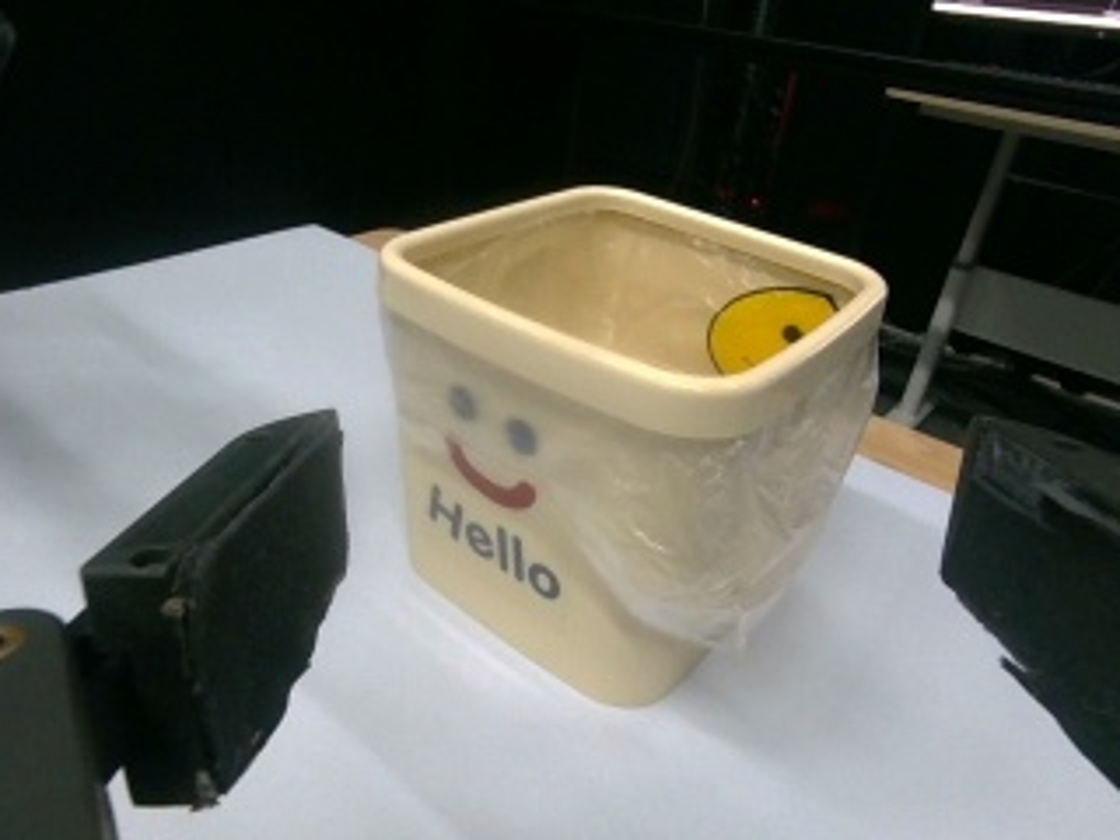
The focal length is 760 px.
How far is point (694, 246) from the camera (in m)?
0.359
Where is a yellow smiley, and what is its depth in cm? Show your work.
Location: (764, 323)
Opposite edges: (711, 349), (821, 294)
Apparent size = √((821 - 711)² + (349 - 294)²) = 123 px
True size ≈ 5.6 cm
Depth = focal length · true size / apparent size = 760 · 5.6 / 123 = 34.6 cm
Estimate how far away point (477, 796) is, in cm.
26.0
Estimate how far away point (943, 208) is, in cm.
191.6
